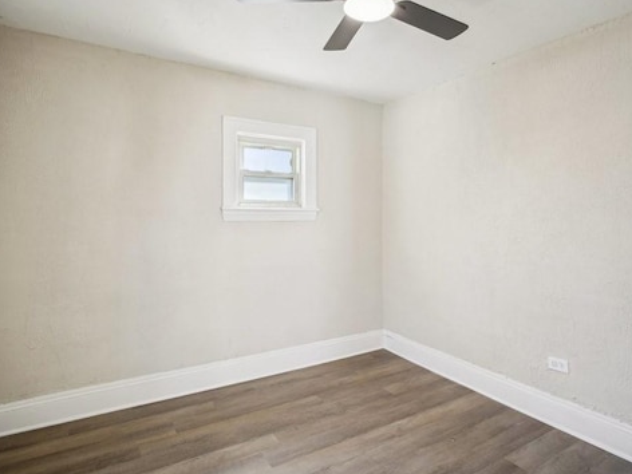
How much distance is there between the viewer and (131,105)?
2.62 m

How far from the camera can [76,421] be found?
2486 mm

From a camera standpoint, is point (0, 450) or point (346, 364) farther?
point (346, 364)

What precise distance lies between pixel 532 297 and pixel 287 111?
8.27 feet

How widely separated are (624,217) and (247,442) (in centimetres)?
265

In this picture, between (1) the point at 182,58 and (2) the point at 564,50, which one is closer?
(2) the point at 564,50

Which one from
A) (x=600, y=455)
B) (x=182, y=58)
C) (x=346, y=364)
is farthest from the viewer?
(x=346, y=364)

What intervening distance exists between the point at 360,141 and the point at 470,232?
1.47 meters

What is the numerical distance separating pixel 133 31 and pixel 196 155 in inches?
35.8

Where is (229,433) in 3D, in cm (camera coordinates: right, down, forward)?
(-55, 126, 234)

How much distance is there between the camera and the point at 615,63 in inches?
80.2

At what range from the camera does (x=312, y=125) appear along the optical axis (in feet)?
11.1

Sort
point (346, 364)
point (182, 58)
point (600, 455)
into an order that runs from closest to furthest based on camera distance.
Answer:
point (600, 455)
point (182, 58)
point (346, 364)

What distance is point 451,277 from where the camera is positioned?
3.08 metres

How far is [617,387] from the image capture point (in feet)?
6.83

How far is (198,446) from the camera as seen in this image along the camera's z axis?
2203 millimetres

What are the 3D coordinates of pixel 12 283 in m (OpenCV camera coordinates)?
(-1.95, 0.29, 2.33)

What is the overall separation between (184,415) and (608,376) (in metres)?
2.76

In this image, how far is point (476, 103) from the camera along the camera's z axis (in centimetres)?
282

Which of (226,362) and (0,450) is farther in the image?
(226,362)

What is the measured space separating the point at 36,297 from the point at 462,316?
3.16 m

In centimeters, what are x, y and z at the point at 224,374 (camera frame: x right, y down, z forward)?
(-76, 113, 299)

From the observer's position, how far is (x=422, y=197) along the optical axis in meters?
3.34
